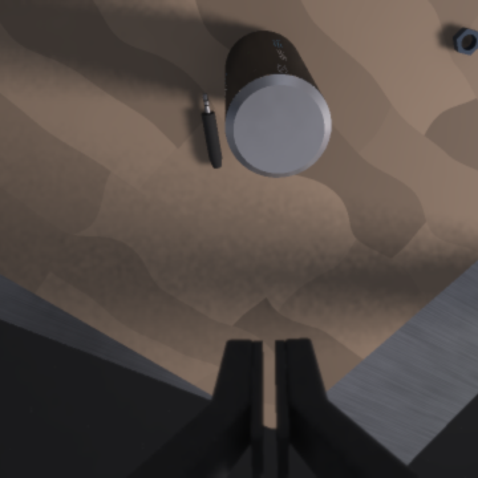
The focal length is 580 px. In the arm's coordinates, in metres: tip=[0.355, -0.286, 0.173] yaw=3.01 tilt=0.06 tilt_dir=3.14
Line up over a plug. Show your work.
Plug: at (211, 134)
Going straight down, the gripper lands at: (244, 118)
Gap right in the picture ≈ -0.022 m
Gap up in the picture ≈ -0.049 m
Picture right, in the arm's axes = (cos(yaw), sin(yaw)) = (cos(3.01), sin(3.01)) = (-0.991, 0.131)
Picture up, in the arm's axes = (-sin(yaw), cos(yaw)) = (-0.131, -0.991)
Move = gap right * picture right + gap up * picture up = -0.022 * (-0.991, 0.131) + (-0.049) * (-0.131, -0.991) = (0.028, 0.046) m
Target = tip + move = (0.355, -0.286) + (0.028, 0.046) = (0.383, -0.240) m
Distance to move = sqrt(0.028^2 + 0.046^2) = 0.054 m
Lined up to begin with (within 0.02 m)? 0.054 >= 0.02, so no
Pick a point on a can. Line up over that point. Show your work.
Can: at (272, 106)
Going straight down, the gripper lands at: (244, 118)
Gap right in the picture ≈ 0.013 m
Gap up in the picture ≈ 0.006 m
Picture right, in the arm's axes = (cos(yaw), sin(yaw)) = (cos(3.01), sin(3.01)) = (-0.991, 0.131)
Picture up, in the arm's axes = (-sin(yaw), cos(yaw)) = (-0.131, -0.991)
Move = gap right * picture right + gap up * picture up = 0.013 * (-0.991, 0.131) + 0.006 * (-0.131, -0.991) = (-0.014, -0.004) m
Target = tip + move = (0.355, -0.286) + (-0.014, -0.004) = (0.341, -0.290) m
Distance to move = sqrt((-0.014)^2 + (-0.004)^2) = 0.015 m
Lined up to begin with (within 0.02 m)? 0.015 < 0.02, so yes
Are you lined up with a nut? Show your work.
Nut: at (472, 45)
Going straight down, the gripper lands at: (244, 118)
Gap right in the picture ≈ 0.162 m
Gap up in the picture ≈ 0.008 m
Picture right, in the arm's axes = (cos(yaw), sin(yaw)) = (cos(3.01), sin(3.01)) = (-0.991, 0.131)
Picture up, in the arm's axes = (-sin(yaw), cos(yaw)) = (-0.131, -0.991)
Move = gap right * picture right + gap up * picture up = 0.162 * (-0.991, 0.131) + 0.008 * (-0.131, -0.991) = (-0.162, 0.013) m
Target = tip + move = (0.355, -0.286) + (-0.162, 0.013) = (0.193, -0.273) m
Distance to move = sqrt((-0.162)^2 + 0.013^2) = 0.163 m
Lined up (within 0.02 m)? 0.163 >= 0.02, so no
